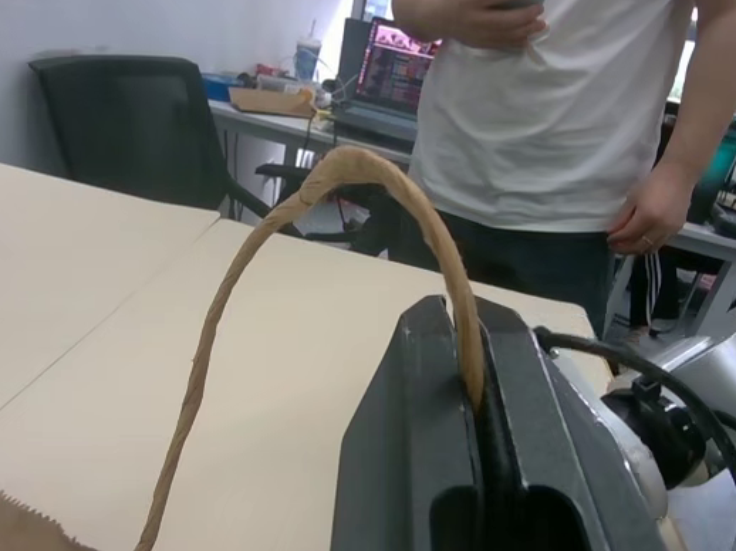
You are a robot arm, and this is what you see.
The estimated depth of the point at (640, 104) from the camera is 77 centimetres.
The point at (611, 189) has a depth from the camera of 81 centimetres.
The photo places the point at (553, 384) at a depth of 7 centimetres.
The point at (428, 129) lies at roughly 88 centimetres from the camera.
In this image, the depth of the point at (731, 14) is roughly 68 centimetres.
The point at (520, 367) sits 7 centimetres from the camera.
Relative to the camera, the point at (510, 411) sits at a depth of 6 centimetres.
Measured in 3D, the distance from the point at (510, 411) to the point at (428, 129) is 86 centimetres.
